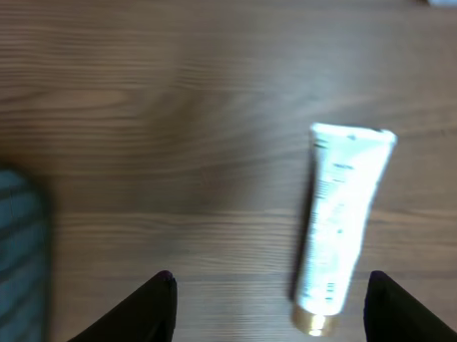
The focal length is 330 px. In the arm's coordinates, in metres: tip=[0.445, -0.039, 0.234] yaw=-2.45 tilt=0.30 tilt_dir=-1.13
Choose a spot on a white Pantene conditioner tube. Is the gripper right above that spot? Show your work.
White Pantene conditioner tube: pixel (351, 149)
Going straight down, the gripper lands at: (247, 167)
Gap right in the picture ≈ 0.099 m
Gap up in the picture ≈ 0.022 m
Picture right, in the arm's axes = (cos(yaw), sin(yaw)) = (cos(-2.45), sin(-2.45)) = (-0.770, -0.638)
Picture up, in the arm's axes = (-sin(yaw), cos(yaw)) = (0.638, -0.770)
Move = gap right × picture right + gap up × picture up = 0.099 × (-0.770, -0.638) + 0.022 × (0.638, -0.770) = (-0.062, -0.080) m
New position = tip + move = (0.445, -0.039) + (-0.062, -0.080) = (0.383, -0.119) m
Distance to move = √((-0.062)² + (-0.080)²) = 0.101 m
Lined up (within 0.02 m)? 0.101 ≥ 0.02, so no
